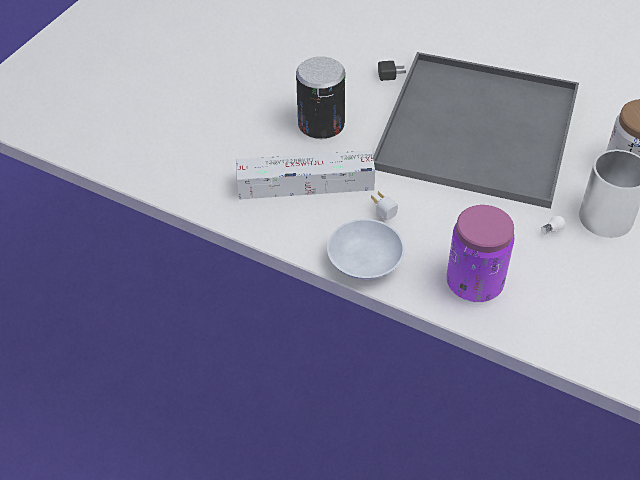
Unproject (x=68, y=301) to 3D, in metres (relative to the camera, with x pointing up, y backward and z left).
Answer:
(-0.154, -2.290, 0.630)

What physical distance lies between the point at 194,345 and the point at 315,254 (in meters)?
0.99

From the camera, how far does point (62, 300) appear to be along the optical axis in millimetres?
2292

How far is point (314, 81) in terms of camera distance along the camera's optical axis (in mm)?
1352

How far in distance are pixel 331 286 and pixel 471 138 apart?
0.35 metres

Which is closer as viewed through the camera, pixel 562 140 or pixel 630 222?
pixel 630 222

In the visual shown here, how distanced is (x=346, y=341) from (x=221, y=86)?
87.5 cm

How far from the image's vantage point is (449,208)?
52.39 inches

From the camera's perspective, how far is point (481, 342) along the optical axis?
1176 millimetres

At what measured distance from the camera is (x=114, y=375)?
2.15 metres

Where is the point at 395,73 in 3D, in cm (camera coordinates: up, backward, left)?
(27.5, -150.9, -12.5)

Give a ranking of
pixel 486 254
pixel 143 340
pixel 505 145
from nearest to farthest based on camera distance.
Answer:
pixel 486 254
pixel 505 145
pixel 143 340

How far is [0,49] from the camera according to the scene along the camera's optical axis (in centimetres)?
296.9

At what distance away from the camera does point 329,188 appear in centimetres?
134.5

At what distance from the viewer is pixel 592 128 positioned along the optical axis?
4.723 ft

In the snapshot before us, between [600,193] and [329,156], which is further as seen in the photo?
[329,156]

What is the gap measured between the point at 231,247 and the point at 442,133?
15.11 inches
